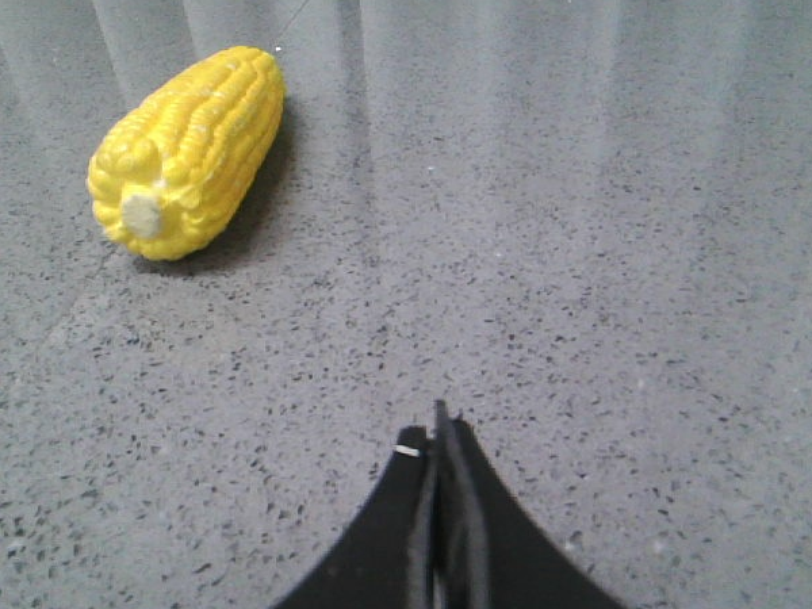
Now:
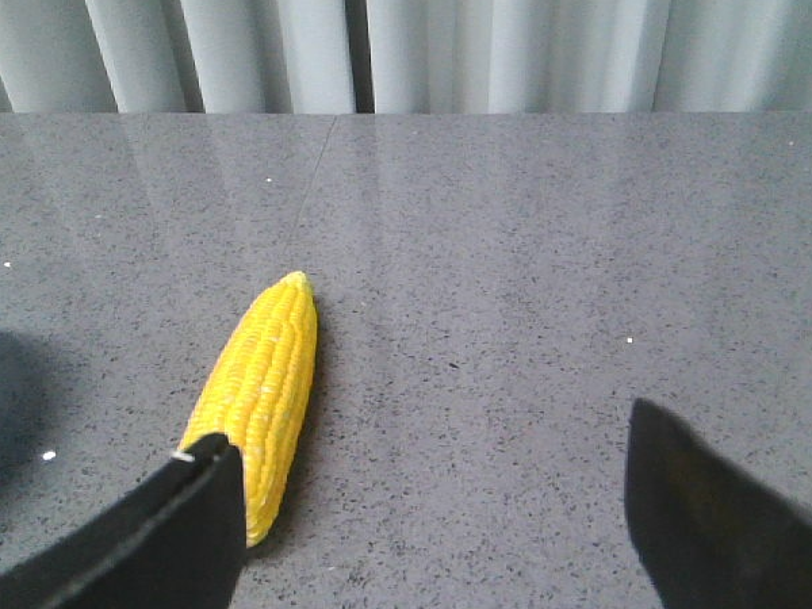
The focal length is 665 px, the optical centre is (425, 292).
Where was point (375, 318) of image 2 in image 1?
[352, 109]
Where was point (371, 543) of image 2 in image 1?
[340, 258]
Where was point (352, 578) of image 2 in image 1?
[317, 283]
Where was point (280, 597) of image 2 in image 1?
[231, 298]
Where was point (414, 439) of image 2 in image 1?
[393, 188]
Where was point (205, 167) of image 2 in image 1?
[174, 19]
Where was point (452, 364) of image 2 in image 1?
[437, 138]
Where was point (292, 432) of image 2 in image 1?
[250, 150]
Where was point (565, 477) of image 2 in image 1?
[564, 209]
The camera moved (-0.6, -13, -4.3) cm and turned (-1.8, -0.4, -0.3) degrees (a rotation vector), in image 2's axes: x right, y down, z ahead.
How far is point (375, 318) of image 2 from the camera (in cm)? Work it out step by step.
Match in image 1: (352, 109)
Lens distortion: small
Corrected for the turn = (352, 109) rotated by (1.8, 0.4, 0.3) degrees = (357, 86)
Disparity in y = 86 - 318 = -232 px
Pixels from centre = 86 - 292 = -206 px
Depth = (focal length * move down - pixels from centre * move ahead) / disparity = (665 * (-13) - (-206) * (-4.3)) / (-232) = (-8645 - 885.8) / (-232) = -9530.8 / (-232) = 41.1 cm
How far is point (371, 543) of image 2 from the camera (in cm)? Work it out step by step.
Match in image 1: (340, 258)
Lens distortion: small
Corrected for the turn = (340, 258) rotated by (1.8, 0.4, 0.3) degrees = (345, 237)
Disparity in y = 237 - 543 = -306 px
Pixels from centre = 237 - 292 = -55 px
Depth = (focal length * move down - pixels from centre * move ahead) / disparity = (665 * (-13) - (-55) * (-4.3)) / (-306) = (-8645 - 236.5) / (-306) = -8881.5 / (-306) = 29.0 cm
